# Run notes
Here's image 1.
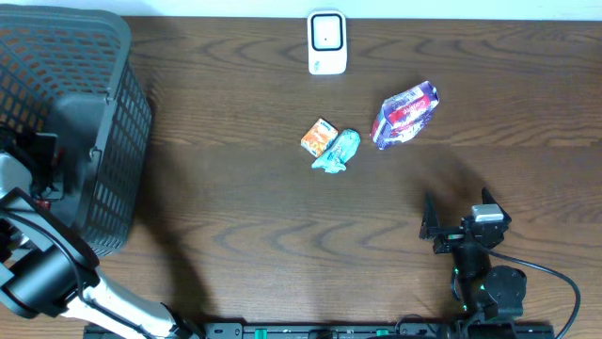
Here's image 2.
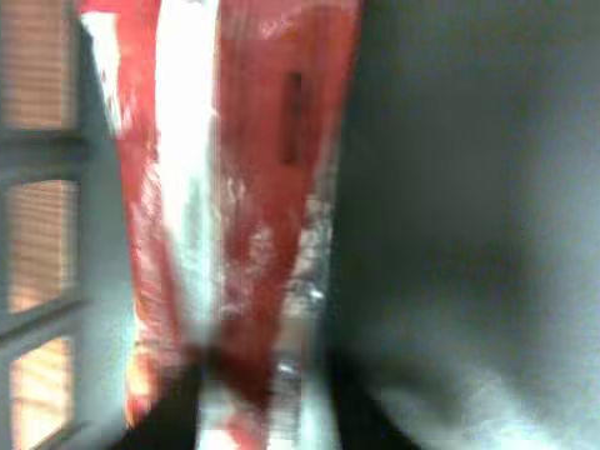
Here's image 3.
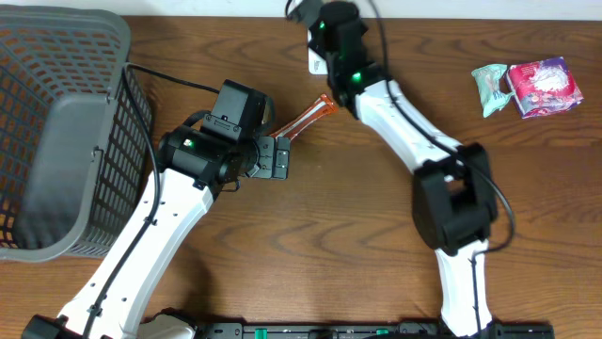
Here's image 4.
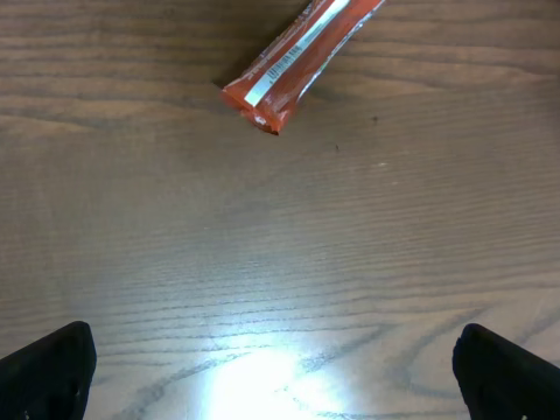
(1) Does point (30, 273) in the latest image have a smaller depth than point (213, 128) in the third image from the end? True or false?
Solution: False
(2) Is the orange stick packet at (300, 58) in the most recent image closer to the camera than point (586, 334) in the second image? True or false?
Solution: False
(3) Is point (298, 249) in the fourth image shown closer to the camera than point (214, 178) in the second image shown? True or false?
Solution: False
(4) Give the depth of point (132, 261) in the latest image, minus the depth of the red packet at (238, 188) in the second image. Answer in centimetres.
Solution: 20.1cm
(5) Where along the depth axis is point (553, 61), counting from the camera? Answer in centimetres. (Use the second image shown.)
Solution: 7.5cm
